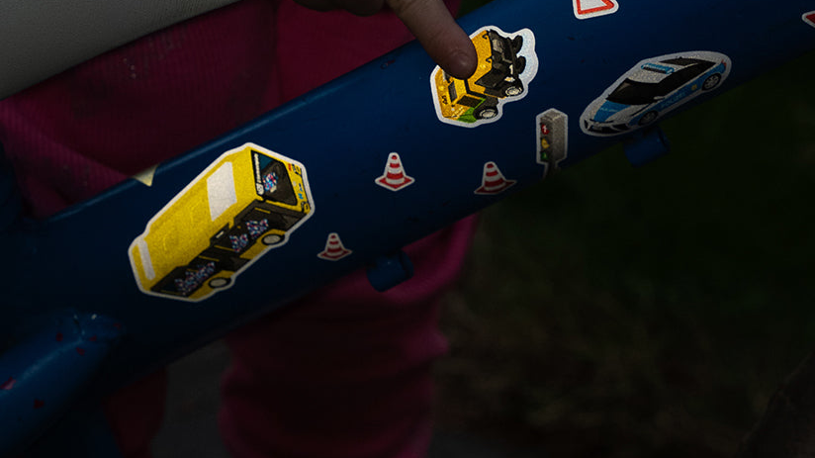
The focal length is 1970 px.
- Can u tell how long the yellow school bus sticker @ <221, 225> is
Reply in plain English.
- around 6.6 cm
